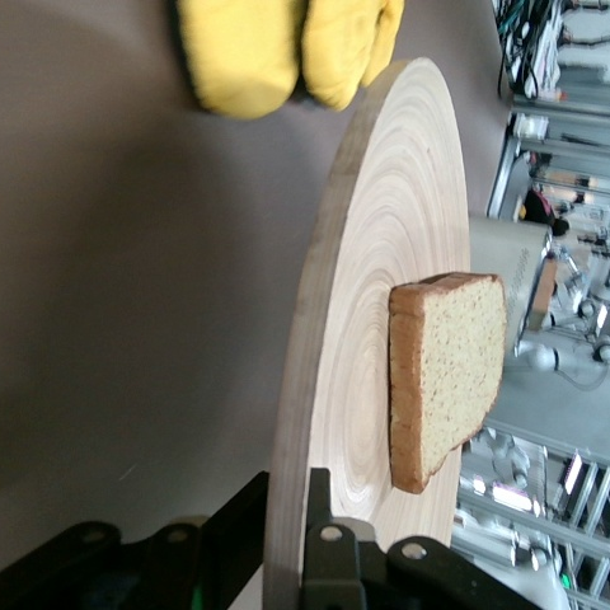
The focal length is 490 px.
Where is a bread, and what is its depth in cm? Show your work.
Pixel: (447, 323)
Edge pixels: (447, 276), (449, 451)
Apparent span = sqrt((449 - 447)^2 + (451 - 276)^2) = 175 px
Actual span ≈ 8.7 cm
Depth = focal length * actual span / apparent span = 490 * 8.7 / 175 = 24.4 cm
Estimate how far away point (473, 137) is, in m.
0.912
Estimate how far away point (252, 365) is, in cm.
33.5
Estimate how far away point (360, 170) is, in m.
0.120
